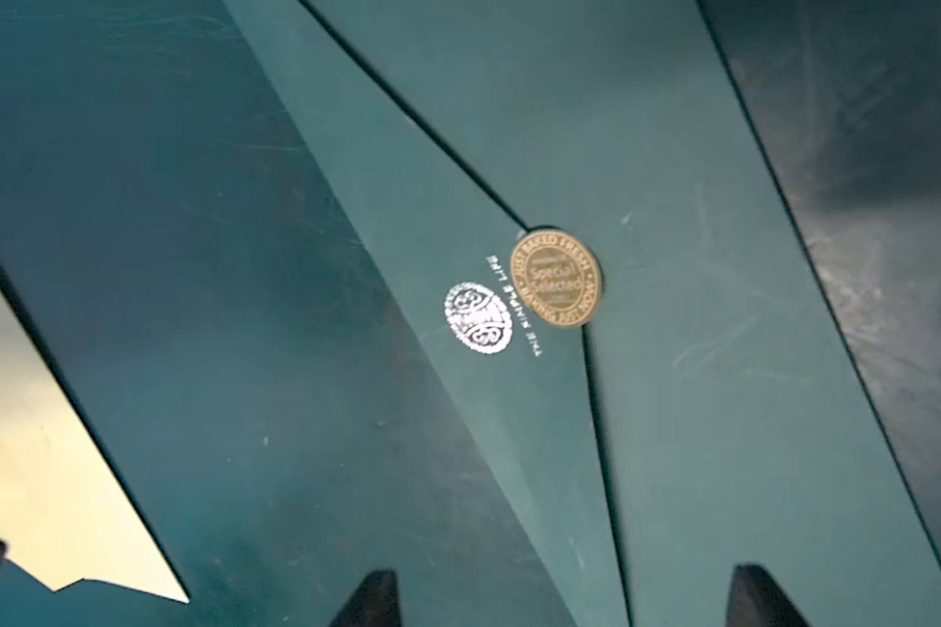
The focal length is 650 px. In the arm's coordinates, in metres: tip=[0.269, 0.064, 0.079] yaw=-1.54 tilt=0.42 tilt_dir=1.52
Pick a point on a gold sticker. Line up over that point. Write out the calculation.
Gold sticker: at (557, 275)
Where the gripper would land: (681, 349)
Gap right in the image ≈ -0.033 m
Gap up in the image ≈ 0.012 m
Image right, in the arm's axes = (cos(yaw), sin(yaw)) = (cos(-1.54), sin(-1.54)) = (0.031, -1.000)
Image up, in the arm's axes = (-sin(yaw), cos(yaw)) = (1.000, 0.031)
Move = gap right × image right + gap up × image up = -0.033 × (0.031, -1.000) + 0.012 × (1.000, 0.031) = (0.011, 0.033) m
Target = tip + move = (0.269, 0.064) + (0.011, 0.033) = (0.280, 0.097) m
Distance to move = √(0.011² + 0.033²) = 0.035 m
Already lined up (within 0.02 m)? 0.035 ≥ 0.02, so no
